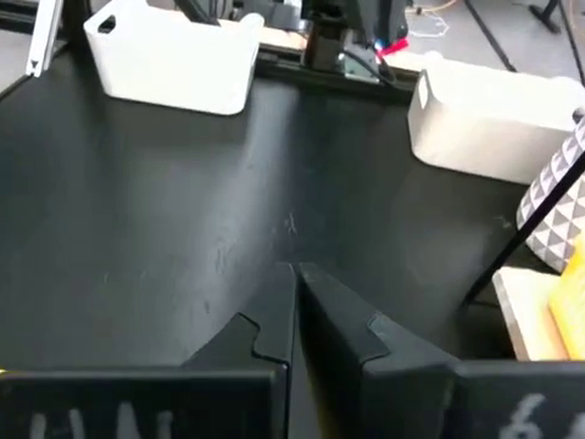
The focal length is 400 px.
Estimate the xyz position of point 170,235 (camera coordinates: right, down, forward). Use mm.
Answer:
(-106, 14, 339)

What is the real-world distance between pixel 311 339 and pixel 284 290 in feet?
0.043

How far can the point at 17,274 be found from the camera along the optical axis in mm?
288

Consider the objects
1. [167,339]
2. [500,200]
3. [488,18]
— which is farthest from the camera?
[488,18]

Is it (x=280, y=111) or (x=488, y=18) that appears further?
(x=488, y=18)

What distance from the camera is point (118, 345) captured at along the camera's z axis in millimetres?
265

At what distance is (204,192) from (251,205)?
49 millimetres

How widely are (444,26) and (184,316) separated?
11.173 ft

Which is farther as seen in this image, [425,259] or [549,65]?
[549,65]

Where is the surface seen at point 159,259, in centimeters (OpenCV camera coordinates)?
(-11.0, 3.2, 32.1)

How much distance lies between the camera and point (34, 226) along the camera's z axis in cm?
32.3

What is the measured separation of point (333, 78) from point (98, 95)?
0.309 meters

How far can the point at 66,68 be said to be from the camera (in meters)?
0.507

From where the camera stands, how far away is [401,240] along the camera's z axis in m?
0.380

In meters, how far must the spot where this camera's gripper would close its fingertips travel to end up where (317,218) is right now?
0.275

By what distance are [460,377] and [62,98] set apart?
53.5cm

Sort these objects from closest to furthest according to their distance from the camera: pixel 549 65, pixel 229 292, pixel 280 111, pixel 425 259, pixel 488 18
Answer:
1. pixel 229 292
2. pixel 425 259
3. pixel 280 111
4. pixel 549 65
5. pixel 488 18

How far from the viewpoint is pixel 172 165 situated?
0.405 metres

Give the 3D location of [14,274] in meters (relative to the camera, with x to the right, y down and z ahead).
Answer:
(-0.211, 0.042, 0.288)

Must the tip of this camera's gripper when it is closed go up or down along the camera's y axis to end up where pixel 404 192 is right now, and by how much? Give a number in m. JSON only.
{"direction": "up", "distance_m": 0.048}

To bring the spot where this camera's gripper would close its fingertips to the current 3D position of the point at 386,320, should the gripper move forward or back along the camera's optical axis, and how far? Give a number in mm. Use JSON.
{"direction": "back", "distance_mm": 33}

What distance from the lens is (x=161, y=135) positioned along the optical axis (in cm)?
43.6

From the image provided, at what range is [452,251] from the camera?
1.252 ft

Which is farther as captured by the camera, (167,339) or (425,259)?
(425,259)

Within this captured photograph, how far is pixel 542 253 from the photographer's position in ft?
1.278

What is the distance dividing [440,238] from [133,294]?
28.1 centimetres

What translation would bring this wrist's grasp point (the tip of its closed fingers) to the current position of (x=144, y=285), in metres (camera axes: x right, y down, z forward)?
(-0.118, 0.033, 0.191)
